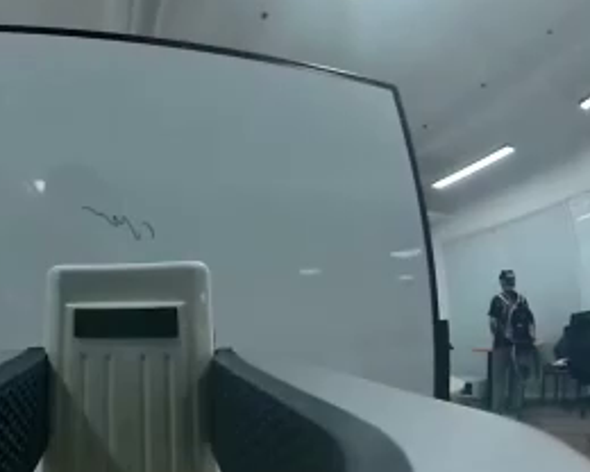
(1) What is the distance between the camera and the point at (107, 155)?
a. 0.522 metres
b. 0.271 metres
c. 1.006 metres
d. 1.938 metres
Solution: a. 0.522 metres
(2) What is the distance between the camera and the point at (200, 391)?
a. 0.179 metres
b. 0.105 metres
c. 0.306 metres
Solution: b. 0.105 metres
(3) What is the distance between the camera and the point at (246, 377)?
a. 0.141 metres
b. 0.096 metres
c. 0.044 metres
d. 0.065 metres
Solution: b. 0.096 metres
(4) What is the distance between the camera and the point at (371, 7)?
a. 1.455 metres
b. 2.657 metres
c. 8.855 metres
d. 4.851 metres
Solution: b. 2.657 metres
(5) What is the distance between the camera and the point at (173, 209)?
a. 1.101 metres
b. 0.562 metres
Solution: b. 0.562 metres
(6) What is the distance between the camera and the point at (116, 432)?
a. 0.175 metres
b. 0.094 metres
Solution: b. 0.094 metres
